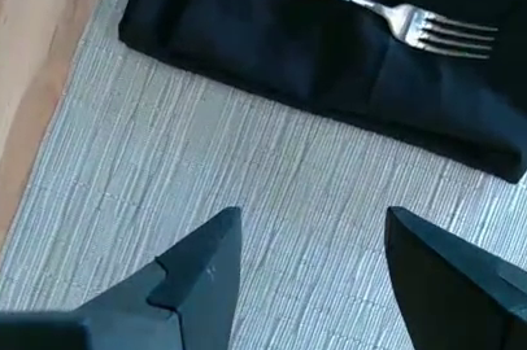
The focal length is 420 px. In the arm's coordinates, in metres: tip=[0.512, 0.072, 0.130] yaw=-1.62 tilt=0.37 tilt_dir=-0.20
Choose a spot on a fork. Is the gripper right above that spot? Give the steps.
Fork: at (439, 35)
Where the gripper would land: (284, 187)
Offset right in the picture ≈ 0.086 m
Offset up in the picture ≈ 0.086 m
Picture right, in the arm's axes = (cos(yaw), sin(yaw)) = (cos(-1.62), sin(-1.62)) = (-0.049, -0.999)
Picture up, in the arm's axes = (-sin(yaw), cos(yaw)) = (0.999, -0.049)
Move = offset right × picture right + offset up × picture up = 0.086 × (-0.049, -0.999) + 0.086 × (0.999, -0.049) = (0.082, -0.090) m
Goal = tip + move = (0.512, 0.072) + (0.082, -0.090) = (0.594, -0.018) m
Distance to move = √(0.082² + (-0.090)²) = 0.122 m
Lined up (within 0.02 m)? 0.122 ≥ 0.02, so no
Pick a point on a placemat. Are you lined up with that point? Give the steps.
Placemat: at (168, 148)
Where the gripper would land: (284, 187)
Offset right in the picture ≈ -0.067 m
Offset up in the picture ≈ 0.023 m
Picture right, in the arm's axes = (cos(yaw), sin(yaw)) = (cos(-1.62), sin(-1.62)) = (-0.049, -0.999)
Picture up, in the arm's axes = (-sin(yaw), cos(yaw)) = (0.999, -0.049)
Move = offset right × picture right + offset up × picture up = -0.067 × (-0.049, -0.999) + 0.023 × (0.999, -0.049) = (0.026, 0.066) m
Goal = tip + move = (0.512, 0.072) + (0.026, 0.066) = (0.538, 0.138) m
Distance to move = √(0.026² + 0.066²) = 0.071 m
Lined up (within 0.02 m)? 0.071 ≥ 0.02, so no
